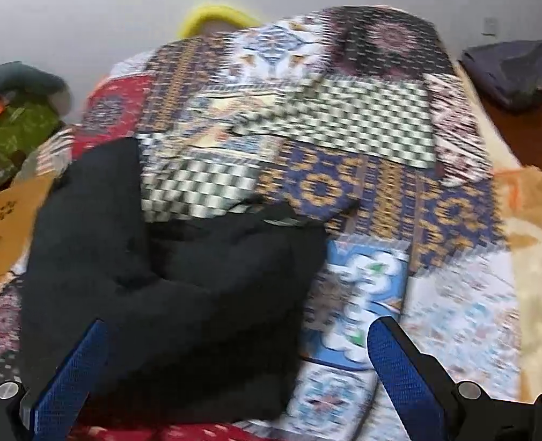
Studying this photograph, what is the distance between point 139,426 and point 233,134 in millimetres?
357

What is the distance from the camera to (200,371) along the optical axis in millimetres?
221

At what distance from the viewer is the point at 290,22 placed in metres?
0.571

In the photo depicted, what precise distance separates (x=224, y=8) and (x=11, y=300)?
1.263 meters

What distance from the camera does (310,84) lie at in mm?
493

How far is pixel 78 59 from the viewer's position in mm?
1278

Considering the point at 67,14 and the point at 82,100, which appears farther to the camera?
the point at 82,100

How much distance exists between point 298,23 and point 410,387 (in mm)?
652

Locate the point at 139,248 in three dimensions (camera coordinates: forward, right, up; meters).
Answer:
(0.231, -0.096, -0.021)

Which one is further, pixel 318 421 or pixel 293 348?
pixel 293 348

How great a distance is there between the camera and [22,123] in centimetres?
123.1

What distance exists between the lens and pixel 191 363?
0.219 meters

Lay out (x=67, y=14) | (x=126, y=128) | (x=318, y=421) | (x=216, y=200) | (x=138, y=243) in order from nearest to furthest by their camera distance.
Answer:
(x=318, y=421) → (x=138, y=243) → (x=216, y=200) → (x=126, y=128) → (x=67, y=14)

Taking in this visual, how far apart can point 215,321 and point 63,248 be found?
136 millimetres

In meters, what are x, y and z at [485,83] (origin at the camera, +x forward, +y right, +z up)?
(1.041, 0.872, 0.544)

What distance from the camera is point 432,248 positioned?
299 millimetres

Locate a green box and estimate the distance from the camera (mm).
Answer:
(9, 139), 1155 mm

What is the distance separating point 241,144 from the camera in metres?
0.401

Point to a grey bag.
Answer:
[514, 70]

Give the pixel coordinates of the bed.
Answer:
(407, 145)
